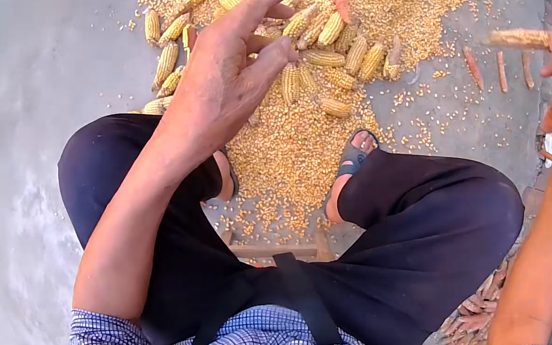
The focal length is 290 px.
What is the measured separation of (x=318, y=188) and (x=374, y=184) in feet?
0.804

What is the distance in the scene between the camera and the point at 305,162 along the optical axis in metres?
0.720

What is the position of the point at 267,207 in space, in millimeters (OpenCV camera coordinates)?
(-24, 91, 747)

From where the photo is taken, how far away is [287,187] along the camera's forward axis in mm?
739

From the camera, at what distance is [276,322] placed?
313 mm

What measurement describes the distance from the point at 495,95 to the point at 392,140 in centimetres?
40.0

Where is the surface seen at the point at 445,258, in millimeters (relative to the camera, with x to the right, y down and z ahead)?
(198, 101, 286)

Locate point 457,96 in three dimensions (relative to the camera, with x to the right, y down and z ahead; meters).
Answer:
(0.501, -0.233, 0.678)

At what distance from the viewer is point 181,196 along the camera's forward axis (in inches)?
13.95

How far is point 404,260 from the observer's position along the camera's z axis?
12.78 inches

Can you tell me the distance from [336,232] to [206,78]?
2.121ft

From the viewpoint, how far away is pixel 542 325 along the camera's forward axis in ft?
0.601

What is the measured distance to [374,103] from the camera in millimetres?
694

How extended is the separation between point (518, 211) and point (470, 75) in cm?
59.9

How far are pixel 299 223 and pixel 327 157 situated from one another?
19.0cm

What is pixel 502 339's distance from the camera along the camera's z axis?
0.210 m

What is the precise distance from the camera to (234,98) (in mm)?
179
